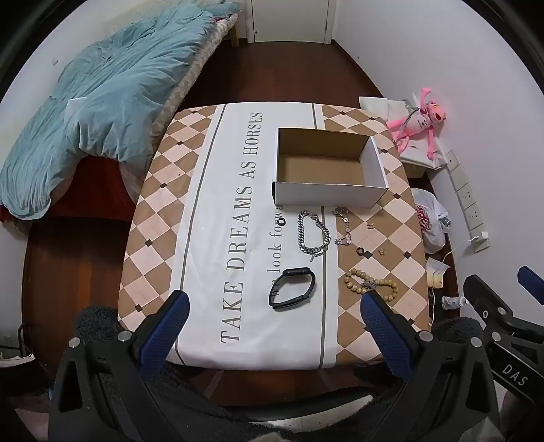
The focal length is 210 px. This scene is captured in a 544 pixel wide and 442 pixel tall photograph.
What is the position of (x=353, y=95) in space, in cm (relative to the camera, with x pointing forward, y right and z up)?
(118.5, 57.7, 96.7)

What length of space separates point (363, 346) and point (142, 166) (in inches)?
23.43

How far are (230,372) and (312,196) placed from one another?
2.210 ft

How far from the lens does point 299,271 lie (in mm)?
284

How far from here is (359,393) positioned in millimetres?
271

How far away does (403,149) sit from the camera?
2.372 feet

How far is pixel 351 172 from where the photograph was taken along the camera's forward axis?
37.7 centimetres

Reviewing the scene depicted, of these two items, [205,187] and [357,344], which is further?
[205,187]

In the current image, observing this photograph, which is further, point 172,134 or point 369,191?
point 172,134

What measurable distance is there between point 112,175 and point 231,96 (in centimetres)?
106.1

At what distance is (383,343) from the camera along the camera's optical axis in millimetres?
77

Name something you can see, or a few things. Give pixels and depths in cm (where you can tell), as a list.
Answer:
- silver chain bracelet (311,235)
- black ring (359,252)
- empty cardboard box (374,160): 32.2 cm
- table (218,218): 35.0 cm
- black smart band (292,287)
- teal quilt (102,102)

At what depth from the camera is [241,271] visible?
31.7cm

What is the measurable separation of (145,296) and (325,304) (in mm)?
300

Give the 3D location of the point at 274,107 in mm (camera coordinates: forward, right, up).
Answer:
(458, 4, 308)

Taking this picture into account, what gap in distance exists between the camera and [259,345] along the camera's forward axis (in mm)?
275

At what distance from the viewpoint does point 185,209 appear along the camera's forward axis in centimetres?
35.7

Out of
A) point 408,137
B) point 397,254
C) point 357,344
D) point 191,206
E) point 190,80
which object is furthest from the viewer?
point 408,137
